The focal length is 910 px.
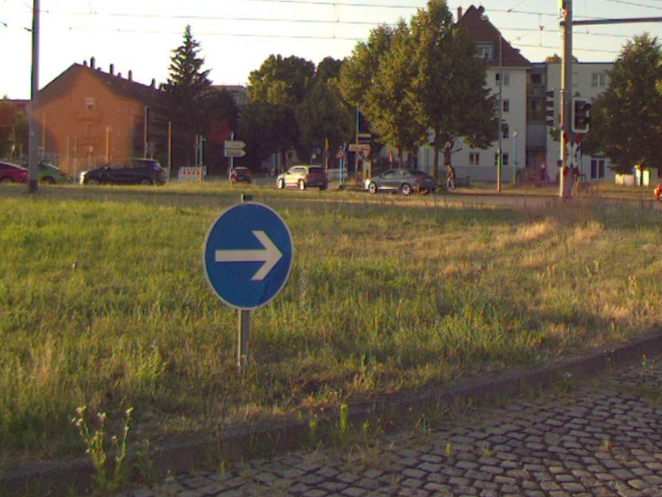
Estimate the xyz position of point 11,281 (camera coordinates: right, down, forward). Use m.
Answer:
(-2.62, 0.25, 7.57)

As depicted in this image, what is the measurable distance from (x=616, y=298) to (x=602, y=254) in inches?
151

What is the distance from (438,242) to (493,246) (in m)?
0.95

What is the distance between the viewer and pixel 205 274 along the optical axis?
5171mm

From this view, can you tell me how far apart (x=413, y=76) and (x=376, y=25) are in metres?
15.2

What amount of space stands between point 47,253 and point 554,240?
7.19 meters

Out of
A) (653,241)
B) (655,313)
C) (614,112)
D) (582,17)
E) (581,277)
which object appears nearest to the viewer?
(655,313)

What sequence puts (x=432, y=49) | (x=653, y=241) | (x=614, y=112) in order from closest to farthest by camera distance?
(x=653, y=241), (x=432, y=49), (x=614, y=112)

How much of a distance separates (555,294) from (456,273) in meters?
2.01

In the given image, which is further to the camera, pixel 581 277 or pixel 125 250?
pixel 125 250

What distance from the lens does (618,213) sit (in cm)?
1806

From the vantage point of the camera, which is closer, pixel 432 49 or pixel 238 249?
pixel 238 249

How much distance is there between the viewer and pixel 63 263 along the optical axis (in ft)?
29.2

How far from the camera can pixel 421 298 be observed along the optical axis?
24.2 feet

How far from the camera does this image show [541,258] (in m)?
10.9

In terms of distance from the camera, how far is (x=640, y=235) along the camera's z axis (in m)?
14.5

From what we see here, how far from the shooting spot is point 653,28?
59.1 metres

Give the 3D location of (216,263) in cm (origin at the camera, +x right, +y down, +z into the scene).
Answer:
(-65, 8, 522)

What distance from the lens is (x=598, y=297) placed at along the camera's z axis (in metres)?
7.90

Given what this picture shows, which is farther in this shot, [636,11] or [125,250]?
[636,11]

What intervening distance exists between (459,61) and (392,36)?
4960 millimetres

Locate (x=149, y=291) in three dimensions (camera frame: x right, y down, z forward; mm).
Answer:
(-1469, 328, 7465)

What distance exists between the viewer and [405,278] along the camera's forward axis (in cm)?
832
